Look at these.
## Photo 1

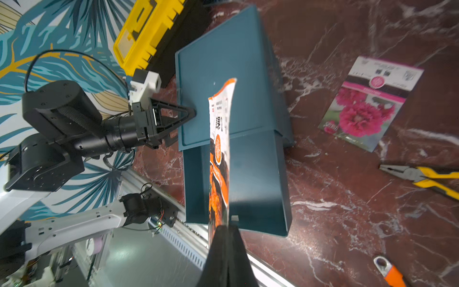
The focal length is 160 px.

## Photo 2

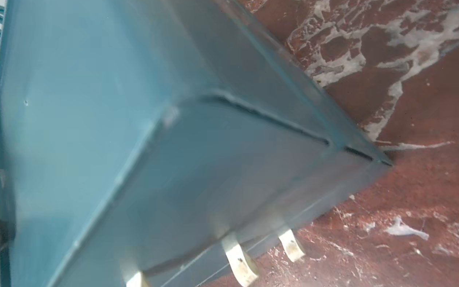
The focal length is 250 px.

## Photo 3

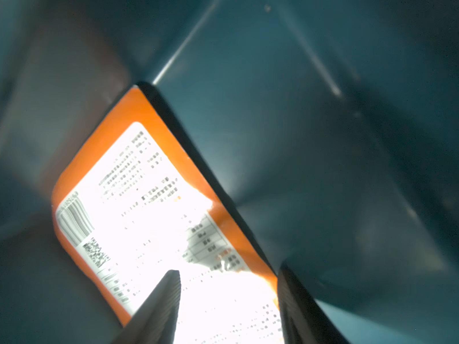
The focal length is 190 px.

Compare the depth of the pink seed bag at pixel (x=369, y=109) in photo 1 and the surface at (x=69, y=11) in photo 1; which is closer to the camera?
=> pink seed bag at pixel (x=369, y=109) in photo 1
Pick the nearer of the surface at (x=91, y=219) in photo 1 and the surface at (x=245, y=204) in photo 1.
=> surface at (x=245, y=204) in photo 1
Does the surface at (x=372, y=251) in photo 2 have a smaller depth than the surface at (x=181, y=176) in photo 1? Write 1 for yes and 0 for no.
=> 1
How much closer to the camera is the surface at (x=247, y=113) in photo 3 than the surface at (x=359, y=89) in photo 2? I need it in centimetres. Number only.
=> 15.5
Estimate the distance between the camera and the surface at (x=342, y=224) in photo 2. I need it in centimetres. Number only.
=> 23.1
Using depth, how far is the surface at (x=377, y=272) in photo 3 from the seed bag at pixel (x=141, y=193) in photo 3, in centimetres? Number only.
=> 11.6
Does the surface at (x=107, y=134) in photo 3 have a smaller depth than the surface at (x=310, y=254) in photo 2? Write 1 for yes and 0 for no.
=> 1
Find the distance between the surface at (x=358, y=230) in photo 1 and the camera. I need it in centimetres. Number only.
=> 33.7
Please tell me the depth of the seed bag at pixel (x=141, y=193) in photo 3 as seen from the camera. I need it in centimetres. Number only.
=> 10.3
